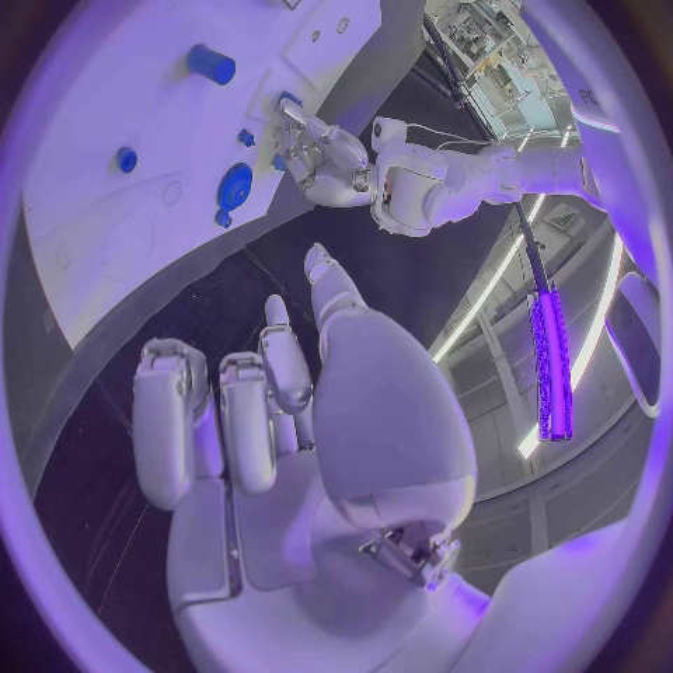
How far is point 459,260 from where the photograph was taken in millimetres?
1062

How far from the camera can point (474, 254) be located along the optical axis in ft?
3.470

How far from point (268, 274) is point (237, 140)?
29.36 inches

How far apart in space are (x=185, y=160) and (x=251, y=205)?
19.3 cm

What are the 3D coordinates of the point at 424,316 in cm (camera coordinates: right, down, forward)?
(63.3, -10.6, 117.2)

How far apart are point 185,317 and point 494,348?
312.7cm

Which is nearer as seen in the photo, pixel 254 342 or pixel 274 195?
pixel 274 195

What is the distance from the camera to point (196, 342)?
62.2cm

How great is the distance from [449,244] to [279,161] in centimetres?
116.9

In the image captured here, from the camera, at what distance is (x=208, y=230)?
0.233m

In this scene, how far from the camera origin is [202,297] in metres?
0.651

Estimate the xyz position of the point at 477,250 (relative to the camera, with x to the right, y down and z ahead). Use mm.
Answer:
(1051, -489, 1049)

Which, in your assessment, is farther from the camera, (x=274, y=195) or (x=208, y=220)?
(x=274, y=195)

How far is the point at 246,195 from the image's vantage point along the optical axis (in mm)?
233

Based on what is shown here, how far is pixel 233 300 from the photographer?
74.6 centimetres

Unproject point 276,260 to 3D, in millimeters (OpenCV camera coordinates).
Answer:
(-264, -306, 899)

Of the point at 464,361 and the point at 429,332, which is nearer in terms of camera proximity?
the point at 429,332

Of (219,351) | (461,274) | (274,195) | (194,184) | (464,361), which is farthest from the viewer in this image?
(464,361)

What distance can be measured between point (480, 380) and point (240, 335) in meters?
3.168

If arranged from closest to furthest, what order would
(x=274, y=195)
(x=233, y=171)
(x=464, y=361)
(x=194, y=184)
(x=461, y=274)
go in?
1. (x=194, y=184)
2. (x=233, y=171)
3. (x=274, y=195)
4. (x=461, y=274)
5. (x=464, y=361)

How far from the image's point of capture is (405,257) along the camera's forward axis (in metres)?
1.022

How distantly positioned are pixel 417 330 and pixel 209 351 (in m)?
1.197

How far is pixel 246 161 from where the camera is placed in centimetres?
20.7
